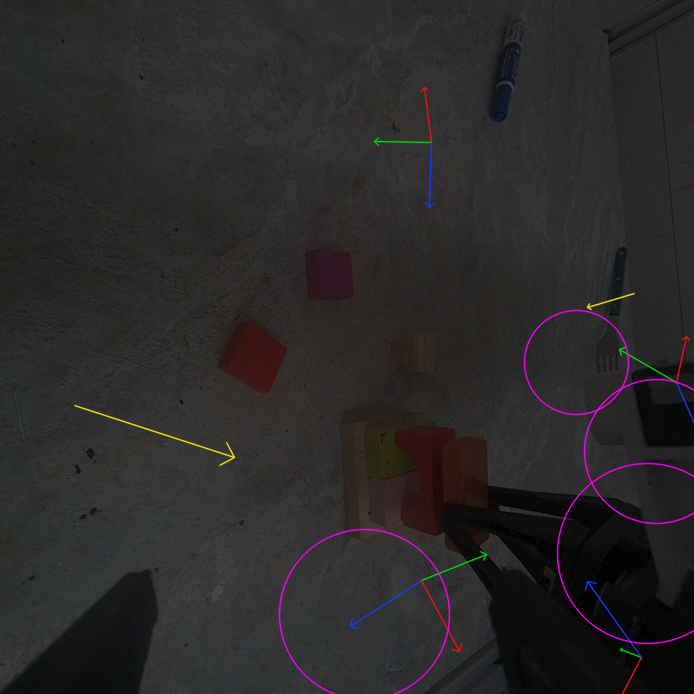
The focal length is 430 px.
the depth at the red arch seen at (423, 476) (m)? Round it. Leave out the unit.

0.28

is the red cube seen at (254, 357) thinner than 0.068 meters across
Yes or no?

Yes

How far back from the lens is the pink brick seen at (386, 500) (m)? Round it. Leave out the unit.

0.29

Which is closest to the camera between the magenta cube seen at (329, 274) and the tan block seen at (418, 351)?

magenta cube

